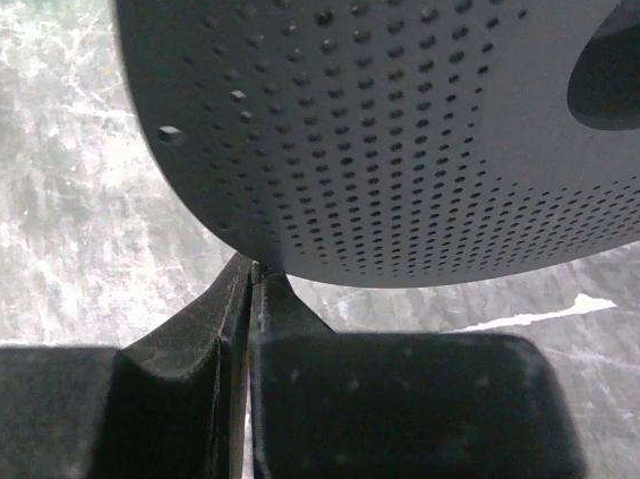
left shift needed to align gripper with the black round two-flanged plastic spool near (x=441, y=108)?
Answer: No.
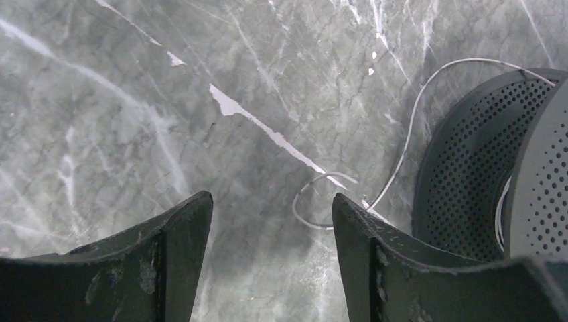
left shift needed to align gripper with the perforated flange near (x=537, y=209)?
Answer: No.
